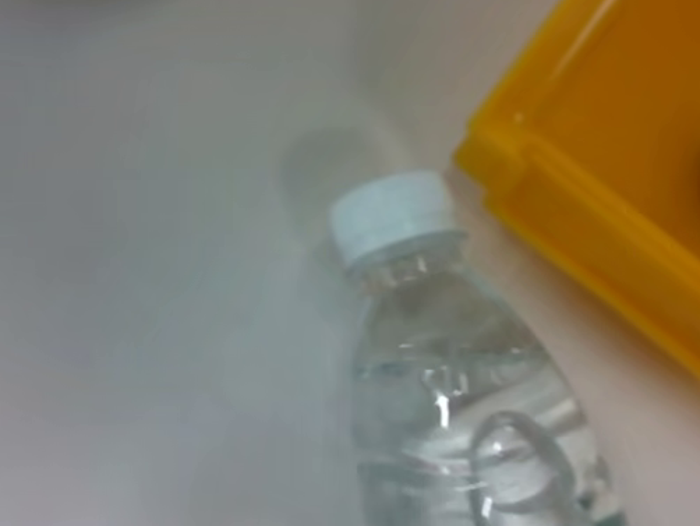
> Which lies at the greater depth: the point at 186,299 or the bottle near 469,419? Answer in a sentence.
Looking at the point at 186,299 and the bottle near 469,419, the one further back is the point at 186,299.
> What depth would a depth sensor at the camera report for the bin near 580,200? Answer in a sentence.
Looking through the camera, the bin near 580,200 is about 19.3cm away.
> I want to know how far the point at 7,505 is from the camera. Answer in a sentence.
In camera coordinates, the point at 7,505 has a depth of 21.7cm.
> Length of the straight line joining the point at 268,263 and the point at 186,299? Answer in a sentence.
A straight line from the point at 268,263 to the point at 186,299 would be 2.5cm long.
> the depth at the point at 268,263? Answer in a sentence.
The z-distance from the camera to the point at 268,263 is 24.3cm.
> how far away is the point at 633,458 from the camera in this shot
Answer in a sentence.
The range from the camera to the point at 633,458 is 24.9cm.
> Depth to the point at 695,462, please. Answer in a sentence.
The distance between the camera and the point at 695,462 comes out to 25.3cm.
